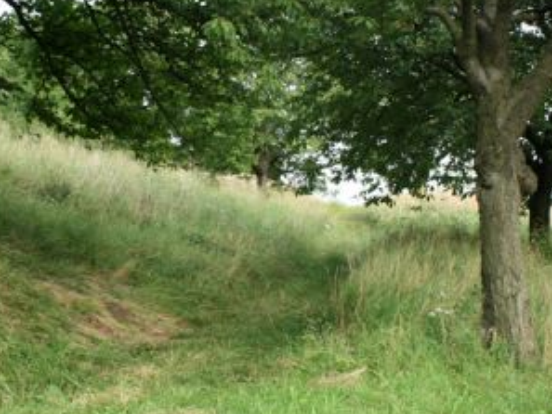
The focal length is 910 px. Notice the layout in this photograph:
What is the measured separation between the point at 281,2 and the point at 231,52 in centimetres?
135

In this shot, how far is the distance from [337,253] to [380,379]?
1032 cm

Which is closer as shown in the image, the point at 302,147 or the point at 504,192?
the point at 504,192

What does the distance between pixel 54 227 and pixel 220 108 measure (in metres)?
3.39

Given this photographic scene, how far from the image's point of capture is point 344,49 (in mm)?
12519

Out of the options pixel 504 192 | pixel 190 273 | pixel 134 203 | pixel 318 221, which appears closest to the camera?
pixel 504 192

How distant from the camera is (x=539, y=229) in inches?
601

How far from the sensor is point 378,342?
27.0 feet

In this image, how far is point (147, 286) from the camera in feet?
40.3

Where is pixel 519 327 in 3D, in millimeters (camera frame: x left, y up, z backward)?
(-2159, -1073, -8340)

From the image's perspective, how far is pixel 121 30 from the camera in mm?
10543

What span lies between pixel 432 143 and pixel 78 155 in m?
7.86

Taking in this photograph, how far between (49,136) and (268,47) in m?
12.6

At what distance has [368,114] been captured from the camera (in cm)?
1435

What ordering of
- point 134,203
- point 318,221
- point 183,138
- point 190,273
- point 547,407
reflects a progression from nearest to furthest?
point 547,407, point 183,138, point 190,273, point 134,203, point 318,221

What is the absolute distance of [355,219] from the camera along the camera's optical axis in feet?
83.9

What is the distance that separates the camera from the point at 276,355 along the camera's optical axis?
849 centimetres

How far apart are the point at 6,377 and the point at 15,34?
5.46 meters

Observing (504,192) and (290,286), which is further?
(290,286)

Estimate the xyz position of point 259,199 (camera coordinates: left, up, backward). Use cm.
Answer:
(44, 20, -2355)

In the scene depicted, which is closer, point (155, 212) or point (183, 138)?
point (183, 138)

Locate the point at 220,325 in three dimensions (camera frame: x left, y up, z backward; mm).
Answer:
(662, -1399, -10761)

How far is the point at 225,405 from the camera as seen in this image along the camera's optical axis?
6720 mm
